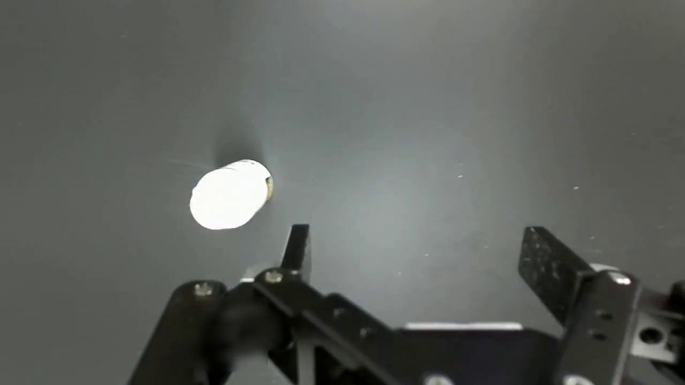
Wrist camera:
**camera to the spot at pixel (408, 288) distance pls**
17.9 inches

**Of the spot at pixel (553, 308) and the spot at pixel (310, 331), which one is farther from the camera?**
The spot at pixel (553, 308)

**How far into the scene is the spot at pixel (82, 320), counting from the camera?**
19.4 inches

